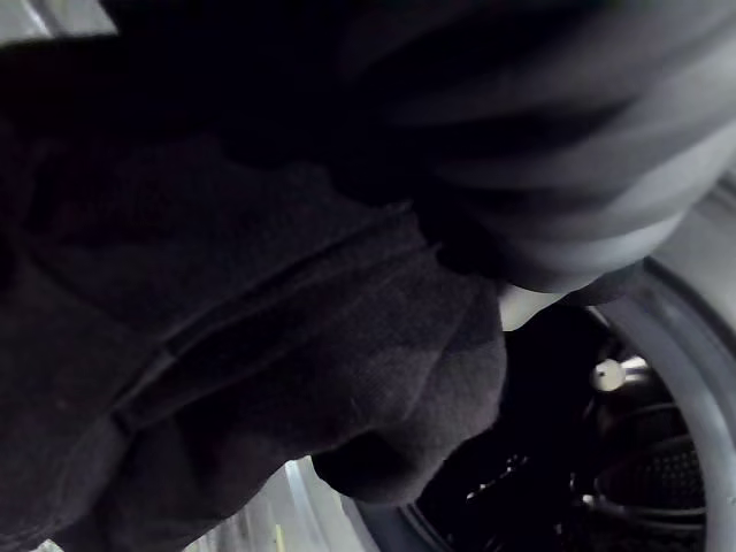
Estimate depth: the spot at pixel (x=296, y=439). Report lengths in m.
0.075m

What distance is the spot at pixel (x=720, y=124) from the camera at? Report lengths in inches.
2.5in

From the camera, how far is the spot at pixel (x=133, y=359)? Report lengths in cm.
8.3cm

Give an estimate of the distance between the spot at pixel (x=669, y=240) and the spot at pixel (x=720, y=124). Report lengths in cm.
14.5cm

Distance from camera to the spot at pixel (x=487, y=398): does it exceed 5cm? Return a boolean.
true

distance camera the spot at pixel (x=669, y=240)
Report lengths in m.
0.179m

